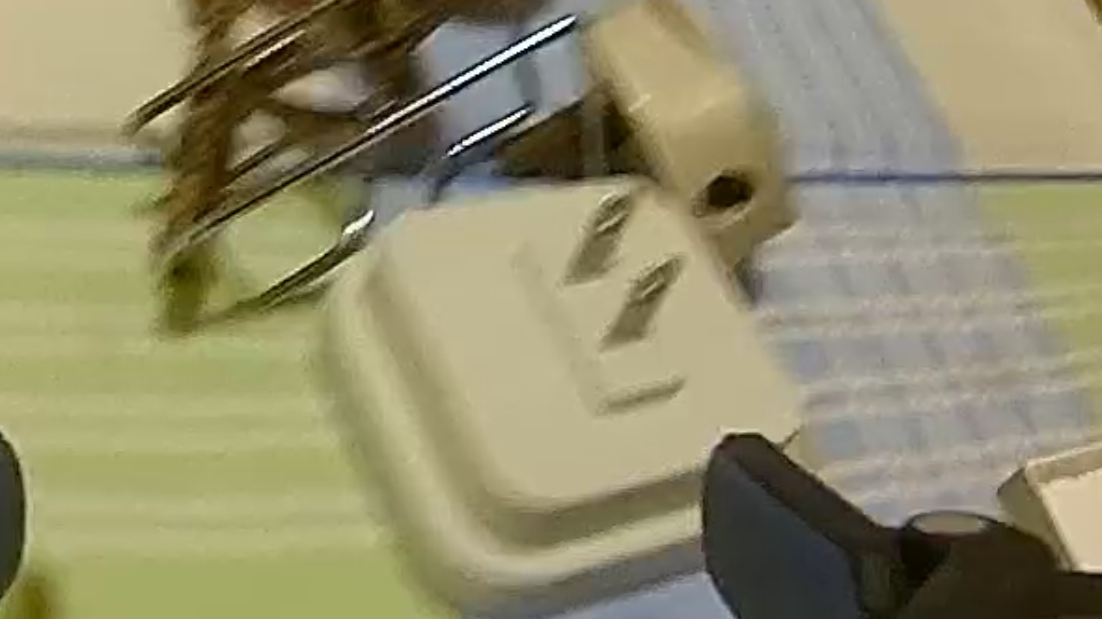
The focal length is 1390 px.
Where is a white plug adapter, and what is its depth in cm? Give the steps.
Location: (541, 360)
Edge pixels: (489, 192), (642, 579)
Span in the image = √((642 − 489)² + (579 − 192)²) = 416 px
True span ≈ 6.4 cm
Depth = focal length × true span / span in the image = 1390 × 6.4 / 416 = 21.4 cm
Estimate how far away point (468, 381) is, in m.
0.193
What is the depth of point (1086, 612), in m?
0.090
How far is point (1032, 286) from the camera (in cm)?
27.6
